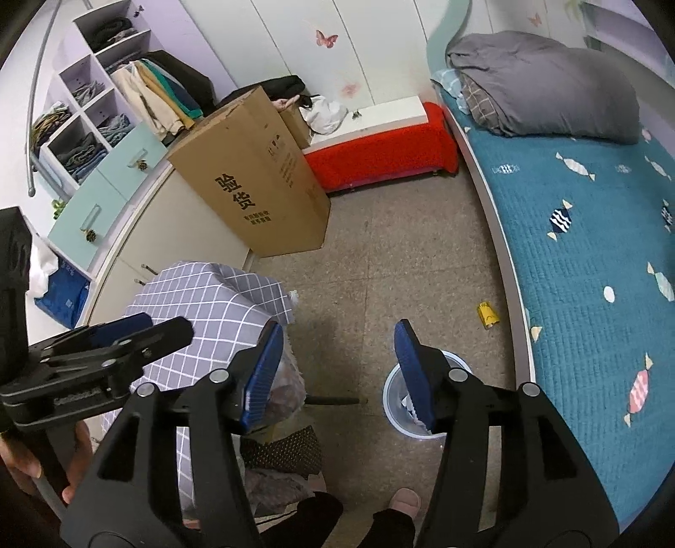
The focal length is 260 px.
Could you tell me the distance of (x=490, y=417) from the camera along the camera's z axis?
5.9 cm

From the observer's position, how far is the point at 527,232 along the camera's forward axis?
1.757 feet

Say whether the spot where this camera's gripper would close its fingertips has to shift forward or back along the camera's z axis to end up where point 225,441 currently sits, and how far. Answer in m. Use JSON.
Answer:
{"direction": "back", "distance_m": 0.078}

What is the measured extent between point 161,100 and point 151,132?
0.172 m

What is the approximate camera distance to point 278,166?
105.6 centimetres

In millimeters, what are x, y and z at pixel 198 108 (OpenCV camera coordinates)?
(-725, -773, 1018)

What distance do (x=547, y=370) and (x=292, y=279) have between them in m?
1.188

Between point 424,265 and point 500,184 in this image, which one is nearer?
point 500,184

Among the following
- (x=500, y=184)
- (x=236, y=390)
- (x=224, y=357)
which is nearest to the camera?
(x=236, y=390)

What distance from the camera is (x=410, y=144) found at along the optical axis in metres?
1.178

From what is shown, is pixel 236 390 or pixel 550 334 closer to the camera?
pixel 236 390

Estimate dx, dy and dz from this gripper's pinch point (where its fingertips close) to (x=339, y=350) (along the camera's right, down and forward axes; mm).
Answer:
(-4, 331, 889)

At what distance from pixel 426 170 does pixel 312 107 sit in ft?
2.323

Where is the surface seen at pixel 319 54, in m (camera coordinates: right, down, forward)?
(-0.116, -1.141, 1.108)

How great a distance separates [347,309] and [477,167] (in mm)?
774

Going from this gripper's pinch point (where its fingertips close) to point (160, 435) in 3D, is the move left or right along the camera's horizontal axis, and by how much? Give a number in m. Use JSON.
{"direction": "left", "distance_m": 0.055}

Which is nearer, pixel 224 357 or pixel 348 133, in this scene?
pixel 224 357

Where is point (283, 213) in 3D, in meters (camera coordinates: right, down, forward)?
(-0.269, -0.224, 1.210)

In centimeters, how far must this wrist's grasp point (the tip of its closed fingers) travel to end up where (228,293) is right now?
34.0

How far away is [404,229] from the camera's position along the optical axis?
1.246 metres

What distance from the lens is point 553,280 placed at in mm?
443

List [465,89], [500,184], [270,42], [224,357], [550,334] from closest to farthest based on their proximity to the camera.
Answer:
1. [224,357]
2. [550,334]
3. [500,184]
4. [465,89]
5. [270,42]

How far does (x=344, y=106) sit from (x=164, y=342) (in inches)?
62.30

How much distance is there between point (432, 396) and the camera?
6.9 centimetres

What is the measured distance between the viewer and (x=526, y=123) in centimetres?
64.4

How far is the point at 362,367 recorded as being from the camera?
3.089 ft

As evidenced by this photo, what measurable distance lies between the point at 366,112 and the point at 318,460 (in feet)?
5.352
